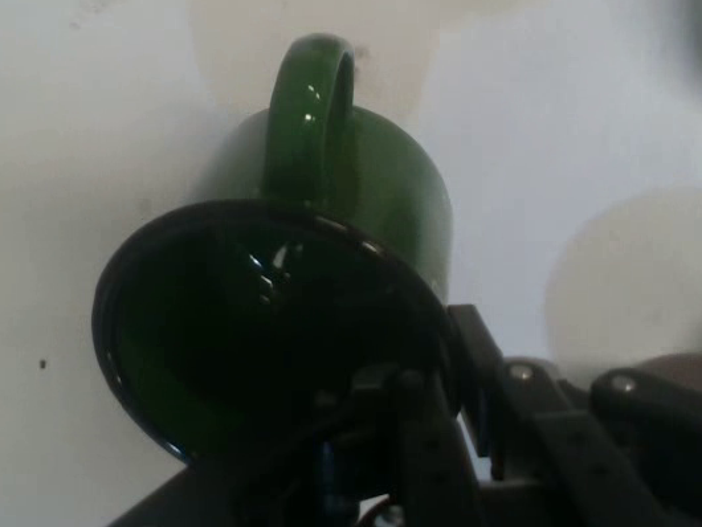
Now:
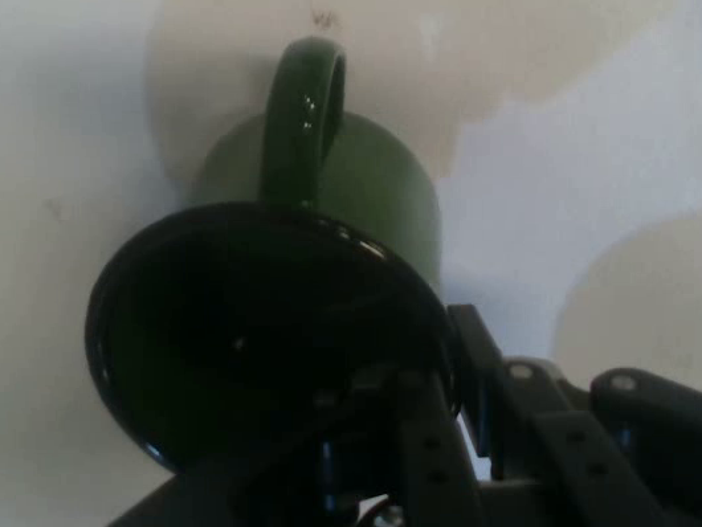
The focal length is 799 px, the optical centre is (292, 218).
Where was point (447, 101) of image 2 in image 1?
[457, 116]
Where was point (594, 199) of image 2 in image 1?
[576, 191]
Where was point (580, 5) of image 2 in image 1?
[558, 41]
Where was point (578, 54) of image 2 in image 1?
[558, 78]
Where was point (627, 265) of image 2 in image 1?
[605, 245]
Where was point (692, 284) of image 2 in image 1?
[659, 259]
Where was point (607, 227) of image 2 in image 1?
[588, 214]
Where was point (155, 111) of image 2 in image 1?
[228, 128]
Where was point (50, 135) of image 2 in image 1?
[145, 149]
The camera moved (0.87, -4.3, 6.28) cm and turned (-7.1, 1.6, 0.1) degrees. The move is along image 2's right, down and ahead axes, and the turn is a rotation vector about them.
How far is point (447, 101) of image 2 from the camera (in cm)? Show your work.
Same point in image 1: (457, 116)
Lens distortion: small
Without the rotation = (457, 116) rotated by (7.1, -1.6, -0.1) degrees = (437, 14)
Parallax in y = 14 - 101 = -87 px
Pixels from centre = 14 - 218 = -204 px
Depth = (focal length · move down - pixels from centre · move ahead) / parallax = (799 · (-4.3) - (-204) · 6.28) / (-87) = (-3435.7 - (-1281.12)) / (-87) = -2154.58 / (-87) = 24.8 cm
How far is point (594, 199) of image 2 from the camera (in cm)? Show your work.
Same point in image 1: (576, 191)
Lens distortion: small
Without the rotation = (576, 191) rotated by (7.1, -1.6, -0.1) degrees = (554, 91)
Parallax in y = 91 - 199 = -108 px
Pixels from centre = 91 - 218 = -127 px
Depth = (focal length · move down - pixels from centre · move ahead) / parallax = (799 · (-4.3) - (-127) · 6.28) / (-108) = (-3435.7 - (-797.56)) / (-108) = -2638.14 / (-108) = 24.4 cm
